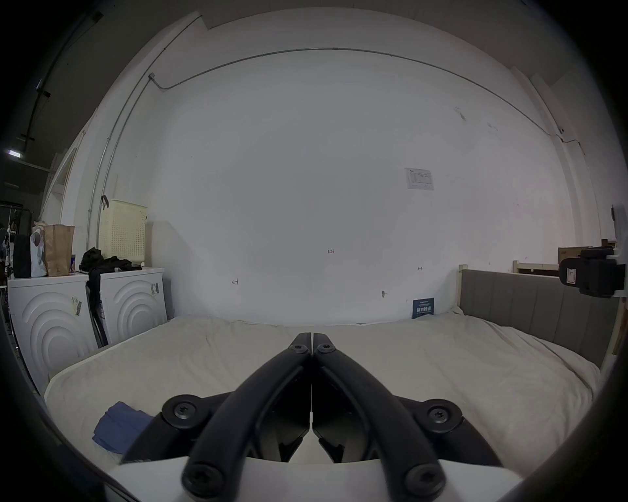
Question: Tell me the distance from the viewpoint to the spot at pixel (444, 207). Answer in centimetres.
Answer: About 112.9 centimetres

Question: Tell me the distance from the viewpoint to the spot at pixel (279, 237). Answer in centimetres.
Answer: About 117.5 centimetres

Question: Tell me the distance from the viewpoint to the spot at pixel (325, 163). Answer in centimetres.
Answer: About 117.3 centimetres

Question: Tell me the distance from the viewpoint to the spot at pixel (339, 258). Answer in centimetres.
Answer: About 115.3 centimetres

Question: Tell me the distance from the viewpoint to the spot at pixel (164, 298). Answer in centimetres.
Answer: About 120.7 centimetres

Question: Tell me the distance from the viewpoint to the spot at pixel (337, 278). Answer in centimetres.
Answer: About 114.8 centimetres

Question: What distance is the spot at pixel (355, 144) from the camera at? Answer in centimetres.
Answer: About 116.6 centimetres

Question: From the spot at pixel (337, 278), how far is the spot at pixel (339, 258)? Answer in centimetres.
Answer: About 12.7 centimetres

